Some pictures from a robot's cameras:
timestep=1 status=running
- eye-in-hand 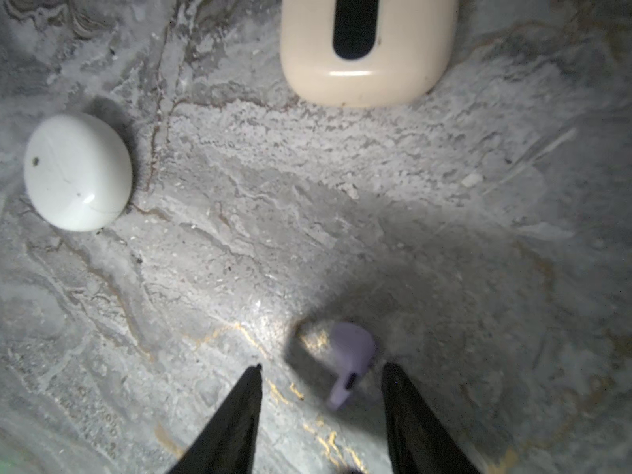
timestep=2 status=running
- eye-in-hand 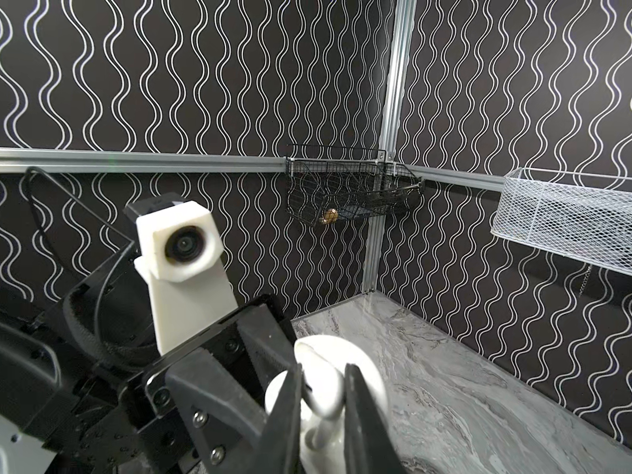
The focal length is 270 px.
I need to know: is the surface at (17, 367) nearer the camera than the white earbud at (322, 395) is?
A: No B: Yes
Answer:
A: No
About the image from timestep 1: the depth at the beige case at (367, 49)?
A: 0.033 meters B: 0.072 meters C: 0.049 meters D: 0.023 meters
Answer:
B: 0.072 meters
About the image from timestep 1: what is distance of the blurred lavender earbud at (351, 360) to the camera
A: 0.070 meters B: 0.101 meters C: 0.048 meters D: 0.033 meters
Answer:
B: 0.101 meters
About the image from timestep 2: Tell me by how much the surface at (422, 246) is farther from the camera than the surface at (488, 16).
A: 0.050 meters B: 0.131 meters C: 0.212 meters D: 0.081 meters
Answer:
C: 0.212 meters
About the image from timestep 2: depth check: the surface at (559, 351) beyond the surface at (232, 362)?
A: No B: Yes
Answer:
B: Yes
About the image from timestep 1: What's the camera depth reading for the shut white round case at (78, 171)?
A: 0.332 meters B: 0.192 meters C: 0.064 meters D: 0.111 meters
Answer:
D: 0.111 meters
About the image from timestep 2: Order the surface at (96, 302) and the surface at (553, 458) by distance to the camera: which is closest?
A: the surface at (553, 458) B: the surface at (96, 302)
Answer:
B: the surface at (96, 302)
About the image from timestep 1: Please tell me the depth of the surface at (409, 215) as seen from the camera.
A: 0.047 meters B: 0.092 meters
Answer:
B: 0.092 meters
